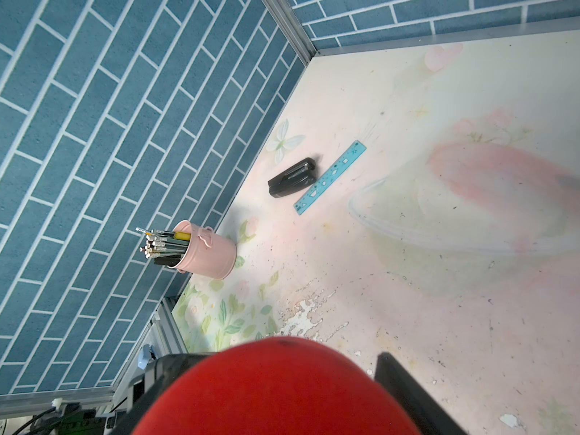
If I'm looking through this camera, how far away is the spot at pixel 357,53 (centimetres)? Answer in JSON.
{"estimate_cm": 53.4}
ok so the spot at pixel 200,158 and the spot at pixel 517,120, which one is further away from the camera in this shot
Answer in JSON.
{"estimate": "spot at pixel 200,158"}
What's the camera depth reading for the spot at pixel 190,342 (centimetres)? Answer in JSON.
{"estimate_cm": 52.5}
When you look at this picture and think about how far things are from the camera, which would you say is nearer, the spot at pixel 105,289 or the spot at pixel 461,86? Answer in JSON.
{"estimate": "spot at pixel 461,86"}
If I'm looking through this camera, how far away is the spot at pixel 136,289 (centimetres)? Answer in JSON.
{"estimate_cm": 59.3}
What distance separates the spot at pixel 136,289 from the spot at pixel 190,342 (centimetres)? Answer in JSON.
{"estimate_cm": 20.0}
